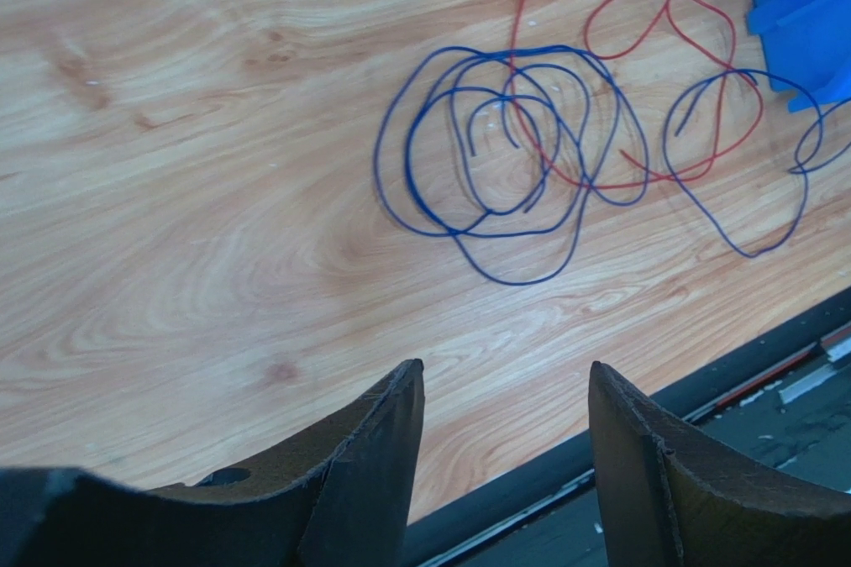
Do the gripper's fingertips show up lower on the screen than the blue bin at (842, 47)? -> Yes.
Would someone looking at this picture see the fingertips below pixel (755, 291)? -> Yes.
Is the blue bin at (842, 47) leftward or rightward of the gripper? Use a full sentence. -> The lateral correction needed for the blue bin at (842, 47) is to the right.
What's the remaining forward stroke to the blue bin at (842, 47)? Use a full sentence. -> Ignoring sideways offset, the blue bin at (842, 47) is ahead of the fingertips along the approach axis by 25 centimeters.
